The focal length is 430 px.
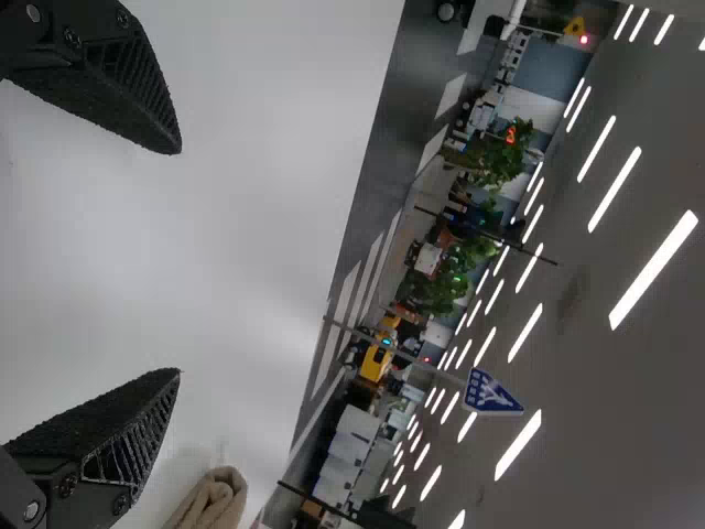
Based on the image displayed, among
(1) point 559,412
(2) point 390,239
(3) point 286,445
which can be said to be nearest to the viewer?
(3) point 286,445

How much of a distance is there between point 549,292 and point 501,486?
3.123 metres

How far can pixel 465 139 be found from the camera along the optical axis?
916.0 cm

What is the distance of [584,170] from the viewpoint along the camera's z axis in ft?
26.594

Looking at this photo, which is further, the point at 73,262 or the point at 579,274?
the point at 579,274

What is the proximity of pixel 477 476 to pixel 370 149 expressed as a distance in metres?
5.168

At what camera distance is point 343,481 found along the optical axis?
29.094 ft

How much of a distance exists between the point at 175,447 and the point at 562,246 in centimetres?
789.2

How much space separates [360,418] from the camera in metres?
8.651

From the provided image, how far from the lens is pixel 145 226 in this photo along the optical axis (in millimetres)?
254

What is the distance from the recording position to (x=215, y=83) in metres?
0.260

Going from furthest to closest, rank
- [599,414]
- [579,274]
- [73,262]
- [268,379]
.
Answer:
[579,274]
[599,414]
[268,379]
[73,262]

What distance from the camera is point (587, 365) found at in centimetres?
445.8

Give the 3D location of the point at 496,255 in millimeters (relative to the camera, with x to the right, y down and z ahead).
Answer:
(4230, -151, 12665)

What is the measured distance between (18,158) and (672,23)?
8.741 meters

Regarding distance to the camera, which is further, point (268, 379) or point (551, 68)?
point (551, 68)

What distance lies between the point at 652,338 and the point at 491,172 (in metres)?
5.935

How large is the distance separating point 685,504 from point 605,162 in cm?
581.0

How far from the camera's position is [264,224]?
406 millimetres

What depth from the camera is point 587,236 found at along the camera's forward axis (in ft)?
20.449

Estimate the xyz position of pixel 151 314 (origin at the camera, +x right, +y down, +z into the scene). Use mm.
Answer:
(-137, 37, 296)

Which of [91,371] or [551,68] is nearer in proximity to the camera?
[91,371]

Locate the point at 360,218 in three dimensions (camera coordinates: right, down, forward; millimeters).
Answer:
(96, -444, 4642)
